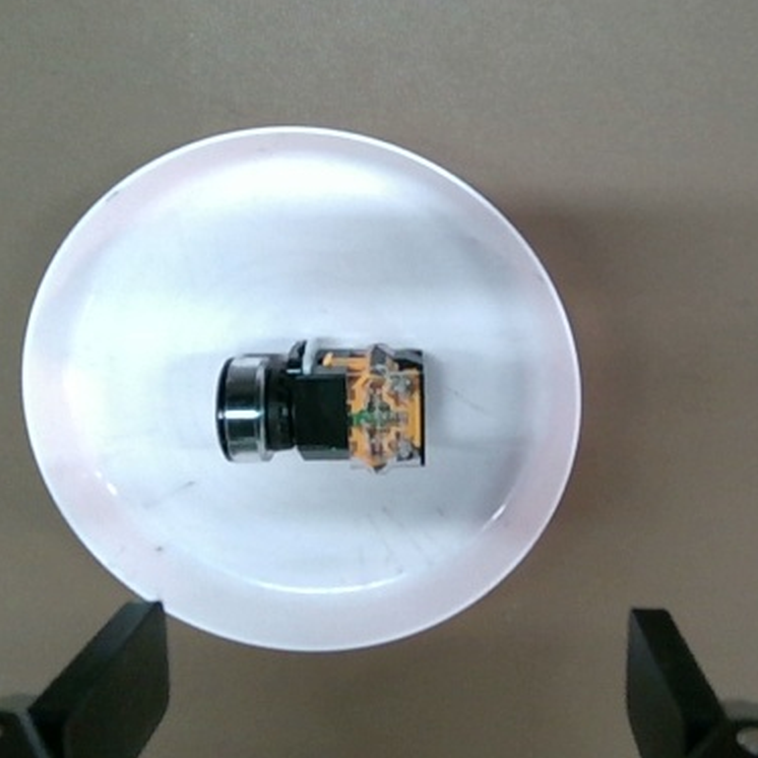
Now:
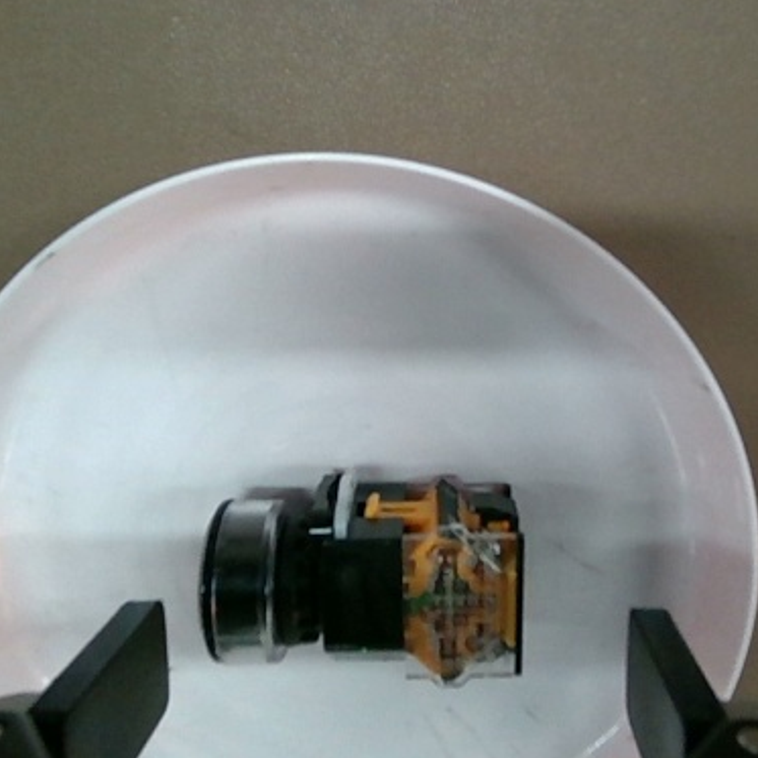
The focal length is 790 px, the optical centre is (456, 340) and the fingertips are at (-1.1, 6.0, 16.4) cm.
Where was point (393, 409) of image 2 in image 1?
[343, 300]
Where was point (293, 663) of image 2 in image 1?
[278, 462]
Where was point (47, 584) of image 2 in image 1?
[108, 422]
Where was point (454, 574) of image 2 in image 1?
[380, 398]
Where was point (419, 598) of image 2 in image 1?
[358, 414]
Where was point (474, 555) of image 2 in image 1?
[392, 386]
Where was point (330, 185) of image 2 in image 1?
[298, 148]
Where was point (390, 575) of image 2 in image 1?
[339, 399]
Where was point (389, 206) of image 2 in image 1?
[339, 162]
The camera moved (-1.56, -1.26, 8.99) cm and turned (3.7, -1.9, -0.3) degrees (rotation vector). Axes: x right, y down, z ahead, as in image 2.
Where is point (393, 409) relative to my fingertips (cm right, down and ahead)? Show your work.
Same point in image 1: (343, 300)
Lens distortion: small
With the camera's turn undone = (343, 300) rotated by (-3.7, 1.9, 0.3) degrees = (370, 351)
Shift in y = 351 - 409 = -58 px
Pixels from centre = 351 - 340 = 11 px
Depth = (focal length * move down - pixels from centre * move ahead) / shift = (790 * (-1.26) - 11 * 8.99) / (-58) = (-995.4 - 98.89) / (-58) = -1094.29 / (-58) = 18.9 cm
Right of the camera = (x - centre x) * depth / focal length = (393 - 456) * 18.9 / 790 = -1.5 cm
Down from the camera = (y - centre y) * depth / focal length = (409 - 340) * 18.9 / 790 = 1.7 cm
From the fingertips = (right, down, depth) - fingertips = (-1.5, 1.7, 18.9) - (-1.1, 6.0, 16.4) = (-0.4, -4.3, 2.5) cm
Would the fingertips close on that exact spot? no
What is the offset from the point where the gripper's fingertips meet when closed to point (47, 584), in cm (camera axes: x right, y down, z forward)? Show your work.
Same point in image 1: (108, 422)
Lens distortion: small
With the camera's turn undone = (108, 422) rotated by (-3.7, 1.9, 0.3) degrees = (135, 471)
Shift in y = 471 - 584 = -113 px
Pixels from centre = 471 - 340 = 131 px
Depth = (focal length * move down - pixels from centre * move ahead) / shift = (790 * (-1.26) - 131 * 8.99) / (-113) = (-995.4 - 1177.69) / (-113) = -2173.09 / (-113) = 19.2 cm
Right of the camera = (x - centre x) * depth / focal length = (47 - 456) * 19.2 / 790 = -9.9 cm
Down from the camera = (y - centre y) * depth / focal length = (584 - 340) * 19.2 / 790 = 5.9 cm
From the fingertips = (right, down, depth) - fingertips = (-9.9, 5.9, 19.2) - (-1.1, 6.0, 16.4) = (-8.8, -0.1, 2.8) cm
Would the fingertips close on that exact spot? no
